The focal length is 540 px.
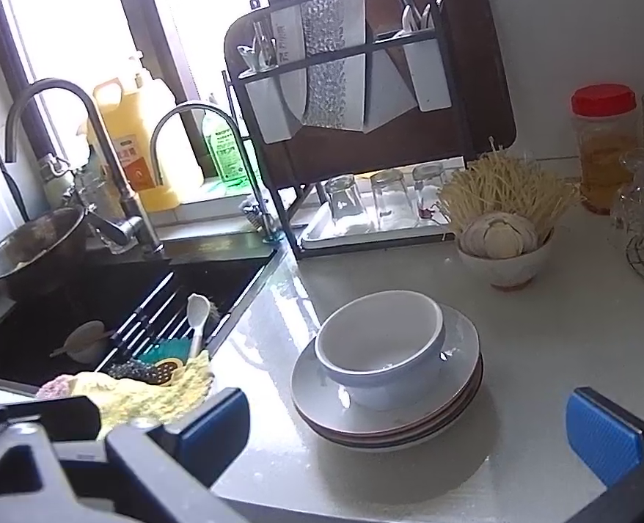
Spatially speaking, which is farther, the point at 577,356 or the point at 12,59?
the point at 12,59

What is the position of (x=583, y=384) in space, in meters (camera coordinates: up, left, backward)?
(-0.116, -0.239, -0.454)

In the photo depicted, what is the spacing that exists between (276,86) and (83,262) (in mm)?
695

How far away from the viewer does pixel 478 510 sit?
0.384 m

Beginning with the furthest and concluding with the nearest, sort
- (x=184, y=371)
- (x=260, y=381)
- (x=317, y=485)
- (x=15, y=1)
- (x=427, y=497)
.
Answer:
(x=15, y=1)
(x=184, y=371)
(x=260, y=381)
(x=317, y=485)
(x=427, y=497)

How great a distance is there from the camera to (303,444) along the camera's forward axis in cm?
50.8

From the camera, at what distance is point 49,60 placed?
1247 millimetres

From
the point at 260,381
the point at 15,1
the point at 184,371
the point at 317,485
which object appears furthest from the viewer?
the point at 15,1

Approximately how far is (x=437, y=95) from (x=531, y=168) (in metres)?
0.148

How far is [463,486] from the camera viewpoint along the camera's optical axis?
40.9 centimetres

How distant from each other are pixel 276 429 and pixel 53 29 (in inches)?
47.27

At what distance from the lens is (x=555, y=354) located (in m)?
0.499

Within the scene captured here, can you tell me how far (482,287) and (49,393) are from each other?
0.626 m

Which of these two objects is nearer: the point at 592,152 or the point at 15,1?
the point at 592,152

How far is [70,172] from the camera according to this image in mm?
1264

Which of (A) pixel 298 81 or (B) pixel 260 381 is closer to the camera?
(B) pixel 260 381

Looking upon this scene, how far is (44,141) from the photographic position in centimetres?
133.0

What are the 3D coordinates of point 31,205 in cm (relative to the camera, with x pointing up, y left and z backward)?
(14.7, 78.5, -130.9)

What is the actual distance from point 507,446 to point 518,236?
0.741 feet

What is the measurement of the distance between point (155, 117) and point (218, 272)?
35.6 cm

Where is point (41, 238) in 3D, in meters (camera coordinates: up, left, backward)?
(0.052, 0.666, -1.162)

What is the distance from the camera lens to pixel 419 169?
774mm

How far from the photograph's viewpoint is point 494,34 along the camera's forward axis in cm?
67.4
